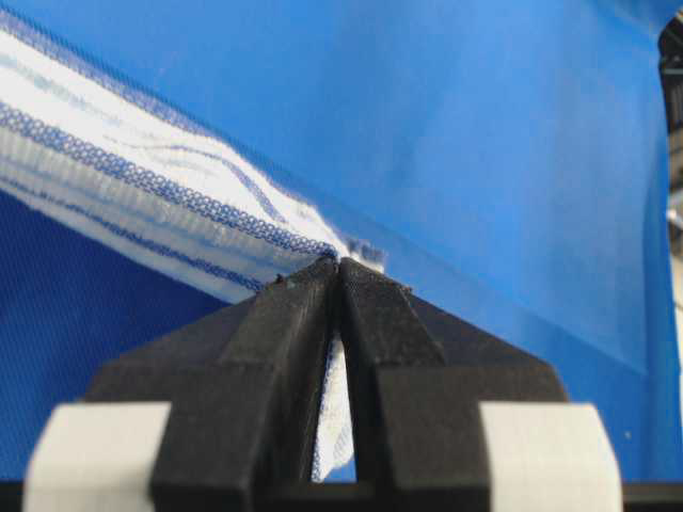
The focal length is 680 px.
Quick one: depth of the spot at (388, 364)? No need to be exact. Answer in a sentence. The spot at (388, 364) is at a depth of 4 inches.
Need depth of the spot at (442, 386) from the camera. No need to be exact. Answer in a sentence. The distance between the lens and the spot at (442, 386) is 3 inches.
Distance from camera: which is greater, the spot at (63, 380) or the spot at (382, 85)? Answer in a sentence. Measured from the camera, the farther of the spot at (63, 380) and the spot at (382, 85) is the spot at (382, 85).
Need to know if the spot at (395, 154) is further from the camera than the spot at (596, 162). no
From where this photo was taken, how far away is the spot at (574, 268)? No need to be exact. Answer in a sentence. In camera coordinates, the spot at (574, 268) has a depth of 14 inches.
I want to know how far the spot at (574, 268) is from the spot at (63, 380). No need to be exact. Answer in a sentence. The actual distance between the spot at (574, 268) and the spot at (63, 380) is close to 10 inches.
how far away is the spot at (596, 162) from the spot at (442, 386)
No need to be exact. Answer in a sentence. The spot at (442, 386) and the spot at (596, 162) sit about 14 inches from each other.
